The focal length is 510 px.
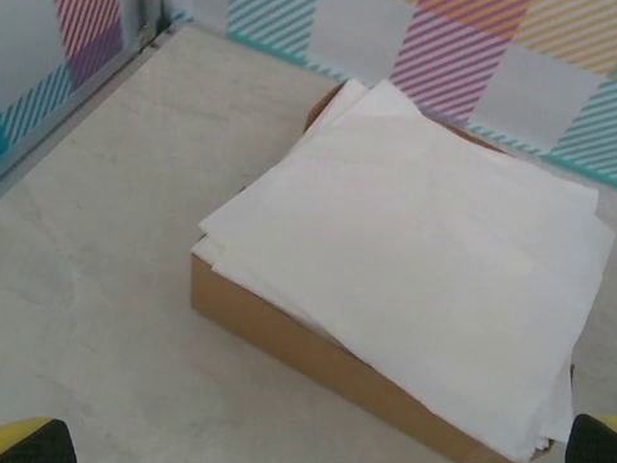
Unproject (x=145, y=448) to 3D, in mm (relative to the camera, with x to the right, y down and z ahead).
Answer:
(-84, 112, 255)

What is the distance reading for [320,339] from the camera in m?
0.256

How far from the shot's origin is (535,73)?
453mm

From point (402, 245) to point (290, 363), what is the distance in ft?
0.311

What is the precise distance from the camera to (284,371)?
0.295 meters

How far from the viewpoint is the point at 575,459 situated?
0.088 metres

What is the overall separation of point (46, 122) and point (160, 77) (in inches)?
4.32

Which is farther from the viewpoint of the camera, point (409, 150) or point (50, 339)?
point (409, 150)

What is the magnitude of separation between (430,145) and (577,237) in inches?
4.52

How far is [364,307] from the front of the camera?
26.0cm

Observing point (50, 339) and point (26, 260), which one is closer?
point (50, 339)

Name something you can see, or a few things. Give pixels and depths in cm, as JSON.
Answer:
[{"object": "flat brown box", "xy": [298, 344], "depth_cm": 27.1}]

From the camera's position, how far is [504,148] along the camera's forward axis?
495mm

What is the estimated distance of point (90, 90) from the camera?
19.01 inches

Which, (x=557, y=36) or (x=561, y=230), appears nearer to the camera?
(x=561, y=230)

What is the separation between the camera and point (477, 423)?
22.9 centimetres

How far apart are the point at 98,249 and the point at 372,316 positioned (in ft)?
0.601

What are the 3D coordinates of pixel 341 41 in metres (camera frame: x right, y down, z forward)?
(0.032, -0.183, 0.493)
